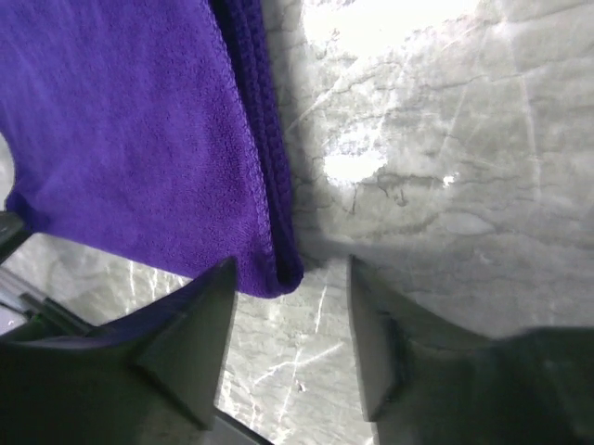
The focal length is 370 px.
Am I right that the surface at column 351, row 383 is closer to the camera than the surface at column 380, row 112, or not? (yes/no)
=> no
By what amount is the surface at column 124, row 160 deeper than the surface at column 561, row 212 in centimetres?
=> approx. 10.2 centimeters
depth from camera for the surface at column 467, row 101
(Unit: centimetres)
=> approx. 10.4 centimeters
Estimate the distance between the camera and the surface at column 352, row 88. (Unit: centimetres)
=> approx. 12.3 centimeters
